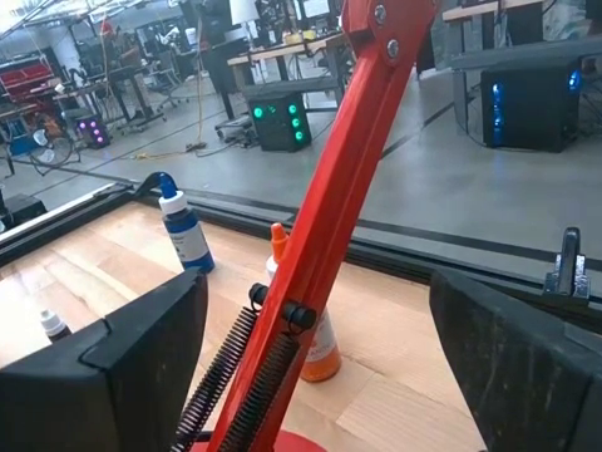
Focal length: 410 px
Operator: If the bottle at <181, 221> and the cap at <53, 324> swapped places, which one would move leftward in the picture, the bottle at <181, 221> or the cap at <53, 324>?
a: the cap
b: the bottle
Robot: b
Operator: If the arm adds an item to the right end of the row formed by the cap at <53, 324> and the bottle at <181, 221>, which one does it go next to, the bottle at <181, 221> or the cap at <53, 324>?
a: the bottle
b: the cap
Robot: a
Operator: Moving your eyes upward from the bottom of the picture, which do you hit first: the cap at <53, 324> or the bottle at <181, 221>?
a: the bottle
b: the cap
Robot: b
